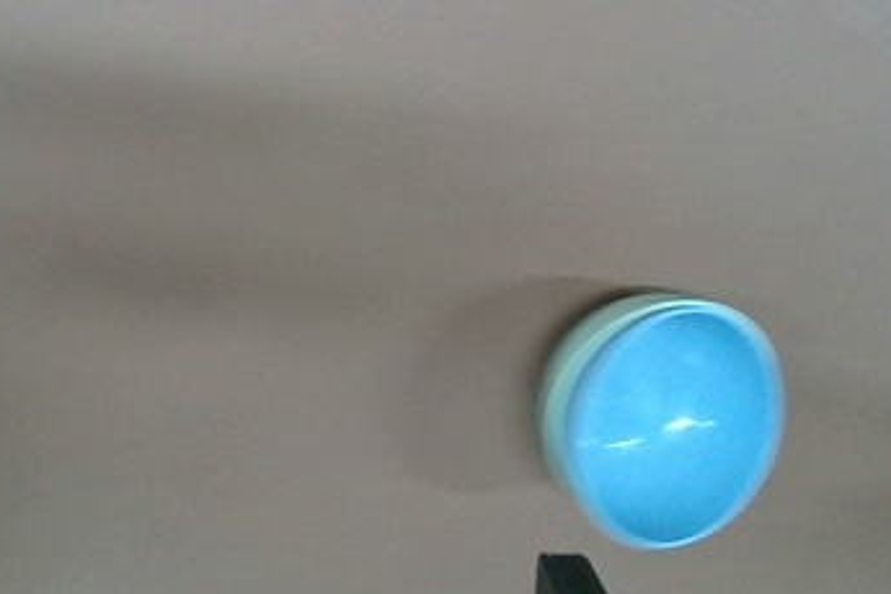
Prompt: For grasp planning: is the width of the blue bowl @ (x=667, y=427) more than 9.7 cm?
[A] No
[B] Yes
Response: [B] Yes

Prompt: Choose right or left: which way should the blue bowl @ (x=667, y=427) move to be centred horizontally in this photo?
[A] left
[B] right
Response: [A] left

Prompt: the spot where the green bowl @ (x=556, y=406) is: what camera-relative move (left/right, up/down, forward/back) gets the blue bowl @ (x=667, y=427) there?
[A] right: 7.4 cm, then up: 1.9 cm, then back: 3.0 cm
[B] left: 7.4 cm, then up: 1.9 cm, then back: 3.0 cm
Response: [B] left: 7.4 cm, then up: 1.9 cm, then back: 3.0 cm

